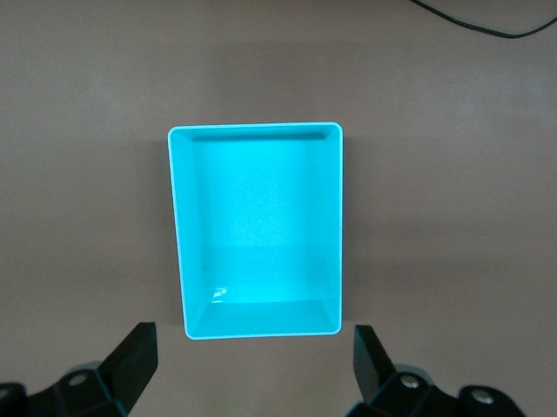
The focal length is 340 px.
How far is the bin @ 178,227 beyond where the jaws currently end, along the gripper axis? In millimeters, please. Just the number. 327
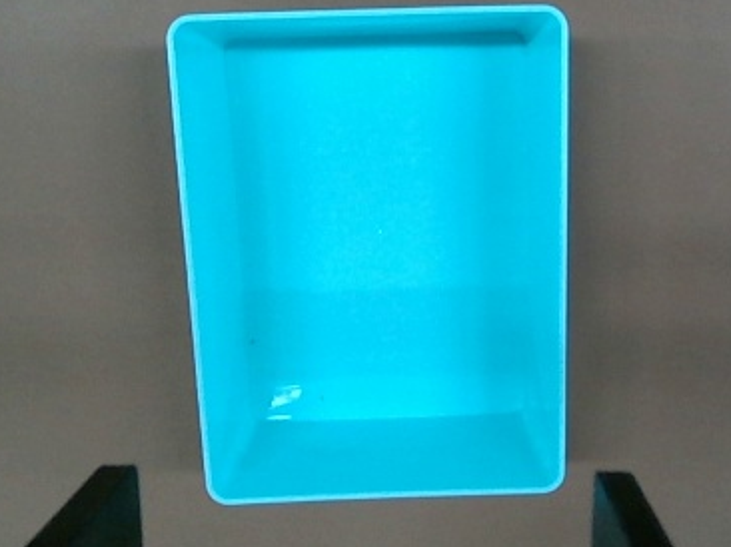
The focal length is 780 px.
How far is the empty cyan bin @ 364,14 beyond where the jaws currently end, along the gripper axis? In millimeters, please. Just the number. 313
